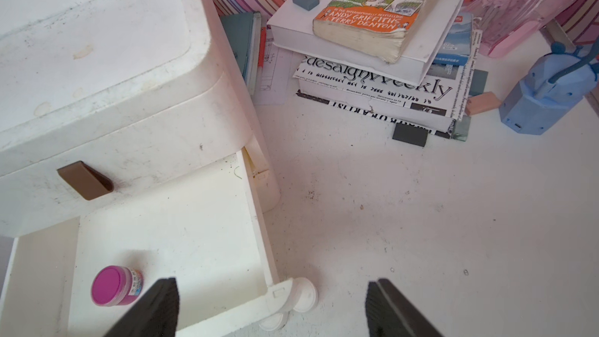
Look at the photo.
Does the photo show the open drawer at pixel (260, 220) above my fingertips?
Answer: Yes.
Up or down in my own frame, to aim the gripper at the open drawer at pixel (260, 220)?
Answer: Down.
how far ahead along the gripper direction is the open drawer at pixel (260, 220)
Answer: 11.6 cm.
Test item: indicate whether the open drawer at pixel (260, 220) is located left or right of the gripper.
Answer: Left.
